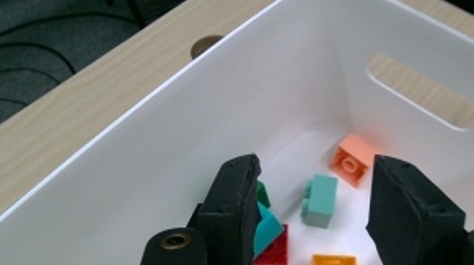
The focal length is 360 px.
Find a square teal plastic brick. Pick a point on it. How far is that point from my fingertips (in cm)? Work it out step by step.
Where the fingertips would meet: pixel (314, 190), depth ≈ 11.4 cm
Square teal plastic brick: pixel (320, 195), depth ≈ 26.7 cm
Forward = object depth − fingertip depth = 26.7 − 11.4 = 15.3 cm
Right of the fingertips ≈ 1.7 cm
Down from the fingertips ≈ 1.4 cm
Total distance = √(forward² + right² + down²) = √(15.3² + 1.7² + 1.4²) = 15.5 cm
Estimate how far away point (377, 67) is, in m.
0.379
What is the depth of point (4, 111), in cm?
110.0
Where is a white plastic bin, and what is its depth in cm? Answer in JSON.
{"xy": [279, 91], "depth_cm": 26.2}
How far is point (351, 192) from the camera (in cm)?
30.5
